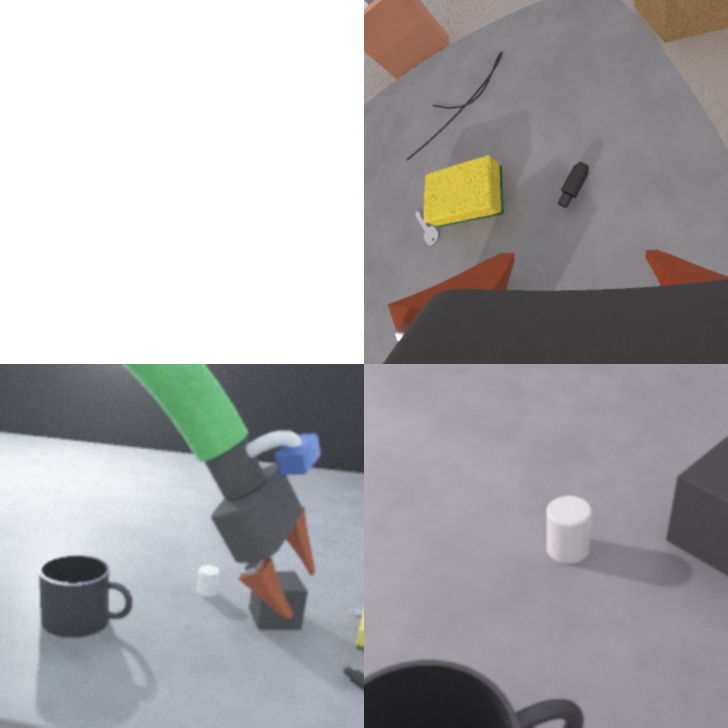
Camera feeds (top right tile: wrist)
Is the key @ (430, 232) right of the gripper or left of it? left
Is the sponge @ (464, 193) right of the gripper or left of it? left
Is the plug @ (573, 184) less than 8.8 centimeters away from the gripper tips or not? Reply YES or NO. NO
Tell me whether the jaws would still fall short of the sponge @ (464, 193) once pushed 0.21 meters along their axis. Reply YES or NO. NO
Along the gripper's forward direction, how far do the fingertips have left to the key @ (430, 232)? 6.2 inches
